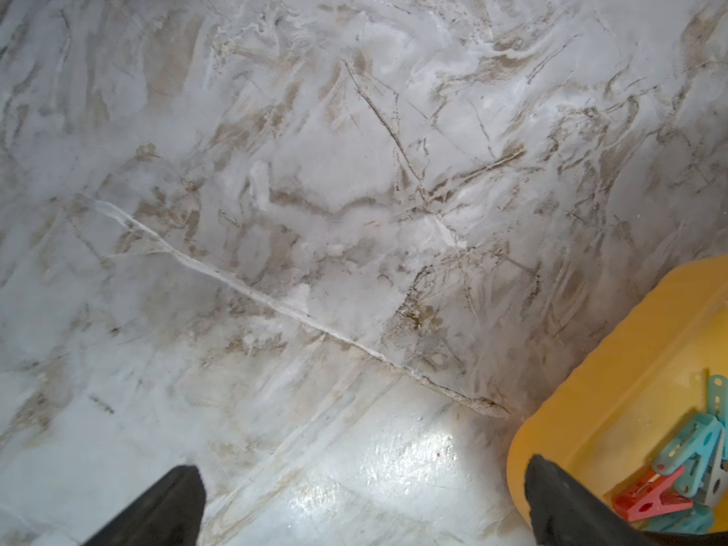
what is distance between the spot at pixel 416,75 and the spot at pixel 232,131
Options: 49.9cm | 25.1cm | 12.6cm | 99.3cm
12.6cm
Depth to the spot at pixel 243,107, please.
Options: 38.4cm | 21.9cm
21.9cm
Say the depth of the spot at pixel 399,436.
Options: 22.0cm | 13.0cm
22.0cm
What's the depth of the spot at pixel 197,115 in this frame?
Options: 21.6cm | 11.4cm | 6.1cm
21.6cm
